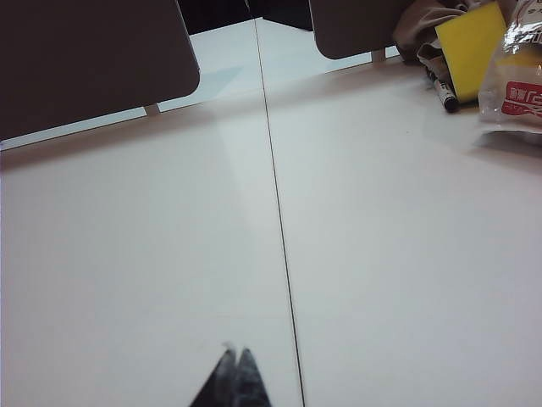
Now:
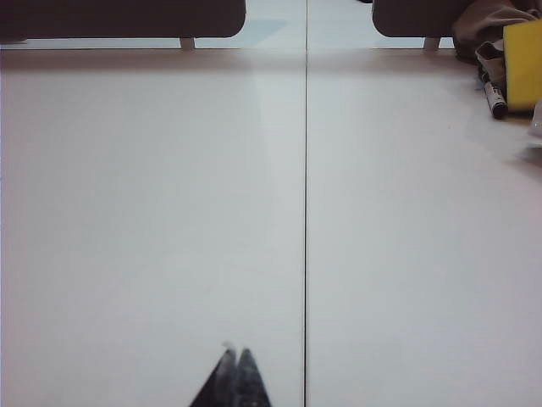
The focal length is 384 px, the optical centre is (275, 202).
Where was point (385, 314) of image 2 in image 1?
[374, 328]
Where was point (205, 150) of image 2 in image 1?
[182, 207]
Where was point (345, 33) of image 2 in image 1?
[298, 64]
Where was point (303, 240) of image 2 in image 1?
[286, 273]
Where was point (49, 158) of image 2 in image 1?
[36, 250]
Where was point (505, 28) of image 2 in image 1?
[437, 27]
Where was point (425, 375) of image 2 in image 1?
[420, 380]
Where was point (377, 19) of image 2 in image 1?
[320, 44]
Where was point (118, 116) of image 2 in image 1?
[97, 194]
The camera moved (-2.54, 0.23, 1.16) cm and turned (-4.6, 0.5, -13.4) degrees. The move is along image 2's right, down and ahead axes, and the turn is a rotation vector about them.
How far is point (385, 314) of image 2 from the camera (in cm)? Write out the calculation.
Same point in image 1: (374, 328)
Lens distortion: small
Corrected for the turn = (374, 328) rotated by (4.6, -0.5, 13.4) degrees = (341, 313)
Parallax in x = 341 - 385 = -44 px
Pixels from centre = 341 - 275 = 66 px
Depth = (focal length * move right - pixels from centre * move ahead) / parallax = (384 * (-2.54) - 66 * 1.16) / (-44) = (-975.36 - 76.56) / (-44) = -1051.92 / (-44) = 23.9 cm
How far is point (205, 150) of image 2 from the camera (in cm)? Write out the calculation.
Same point in image 1: (182, 207)
Lens distortion: small
Corrected for the turn = (182, 207) rotated by (4.6, -0.5, 13.4) degrees = (183, 154)
Parallax in x = 183 - 205 = -22 px
Pixels from centre = 183 - 275 = -92 px
Depth = (focal length * move right - pixels from centre * move ahead) / parallax = (384 * (-2.54) - (-92) * 1.16) / (-22) = (-975.36 - (-106.72)) / (-22) = -868.64 / (-22) = 39.5 cm
